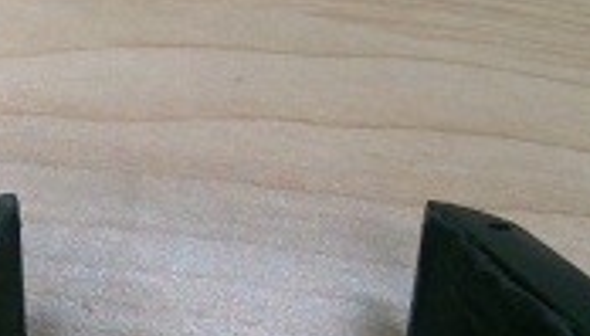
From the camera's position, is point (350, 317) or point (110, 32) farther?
point (110, 32)

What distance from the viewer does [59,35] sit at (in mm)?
133

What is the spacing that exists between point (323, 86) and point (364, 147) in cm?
1.4

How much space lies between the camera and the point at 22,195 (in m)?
0.11

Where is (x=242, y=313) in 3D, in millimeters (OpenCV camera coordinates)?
(-8, 22, 109)

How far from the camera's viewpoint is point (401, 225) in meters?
0.12

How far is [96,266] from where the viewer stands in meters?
0.11

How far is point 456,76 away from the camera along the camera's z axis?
142mm

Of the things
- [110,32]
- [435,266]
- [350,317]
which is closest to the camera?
[435,266]

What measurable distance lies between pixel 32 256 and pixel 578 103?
99 mm

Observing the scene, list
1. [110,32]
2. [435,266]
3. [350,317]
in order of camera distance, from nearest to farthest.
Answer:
1. [435,266]
2. [350,317]
3. [110,32]

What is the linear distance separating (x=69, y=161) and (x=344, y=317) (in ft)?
0.17

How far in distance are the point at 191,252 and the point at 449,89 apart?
5.7 centimetres

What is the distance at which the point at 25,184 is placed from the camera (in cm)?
11.4

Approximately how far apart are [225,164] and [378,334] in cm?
3.7

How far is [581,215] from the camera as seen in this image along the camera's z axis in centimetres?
12.9

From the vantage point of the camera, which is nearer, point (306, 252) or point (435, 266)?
point (435, 266)

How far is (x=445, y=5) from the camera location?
15.3 centimetres

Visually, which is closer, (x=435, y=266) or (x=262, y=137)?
(x=435, y=266)

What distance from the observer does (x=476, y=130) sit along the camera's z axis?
13.6cm

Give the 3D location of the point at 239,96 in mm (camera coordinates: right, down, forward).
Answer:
(-10, -12, 132)

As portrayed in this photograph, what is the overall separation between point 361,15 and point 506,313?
0.275ft

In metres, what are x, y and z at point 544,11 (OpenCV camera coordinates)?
(0.047, -0.030, 0.156)
